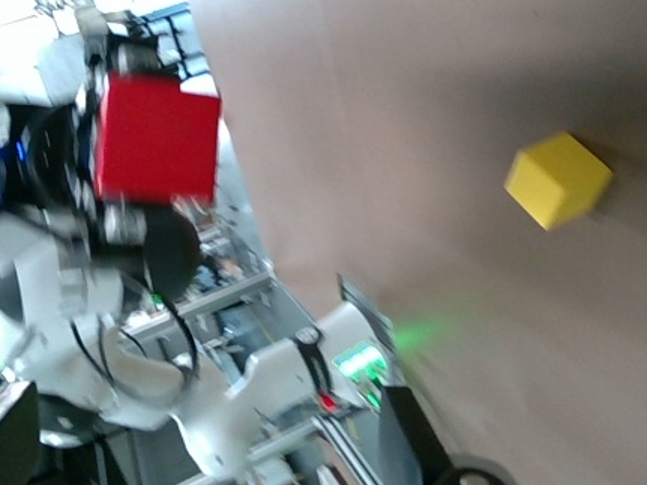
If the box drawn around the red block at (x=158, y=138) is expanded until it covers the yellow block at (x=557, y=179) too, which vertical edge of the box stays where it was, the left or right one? Left
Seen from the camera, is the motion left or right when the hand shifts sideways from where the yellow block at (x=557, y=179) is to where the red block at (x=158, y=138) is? Left
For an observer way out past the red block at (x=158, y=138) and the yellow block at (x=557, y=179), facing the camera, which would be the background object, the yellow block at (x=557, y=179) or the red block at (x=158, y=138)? The red block
